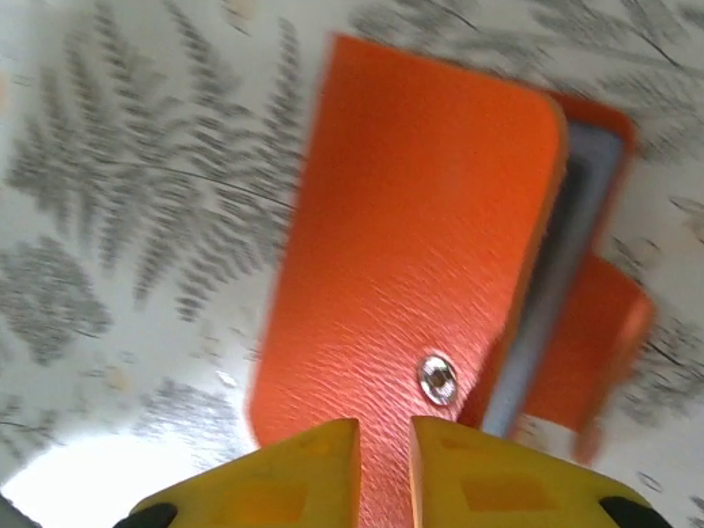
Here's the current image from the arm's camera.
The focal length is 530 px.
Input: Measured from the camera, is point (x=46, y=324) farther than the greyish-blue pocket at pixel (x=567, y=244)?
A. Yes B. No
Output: A. Yes
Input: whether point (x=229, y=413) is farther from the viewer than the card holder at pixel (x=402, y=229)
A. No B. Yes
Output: B. Yes
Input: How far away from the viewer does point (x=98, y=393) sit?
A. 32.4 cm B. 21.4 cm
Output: B. 21.4 cm
